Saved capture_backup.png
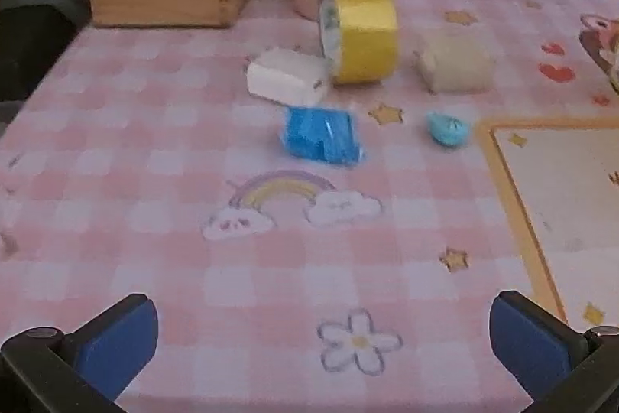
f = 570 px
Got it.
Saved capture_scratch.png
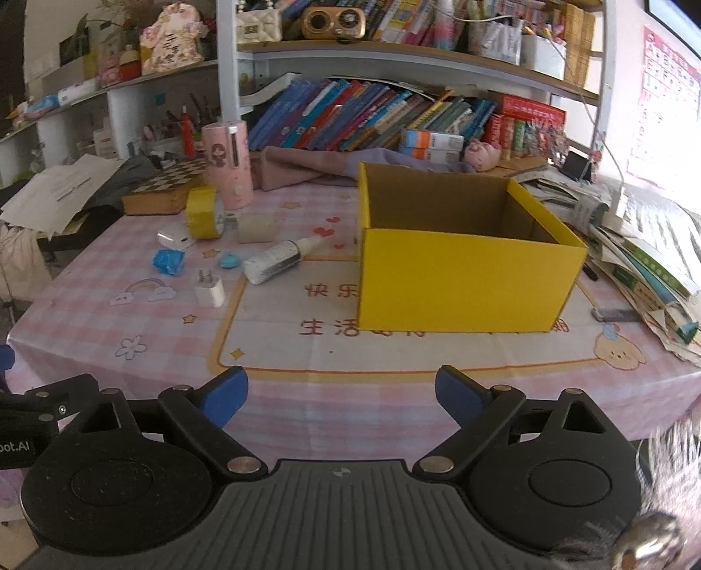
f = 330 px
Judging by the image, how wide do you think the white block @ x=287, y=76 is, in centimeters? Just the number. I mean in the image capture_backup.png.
6.2

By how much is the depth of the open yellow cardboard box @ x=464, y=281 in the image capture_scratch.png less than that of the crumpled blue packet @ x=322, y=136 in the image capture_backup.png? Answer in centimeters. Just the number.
7.3

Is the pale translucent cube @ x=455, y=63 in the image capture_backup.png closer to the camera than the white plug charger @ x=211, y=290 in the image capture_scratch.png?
no

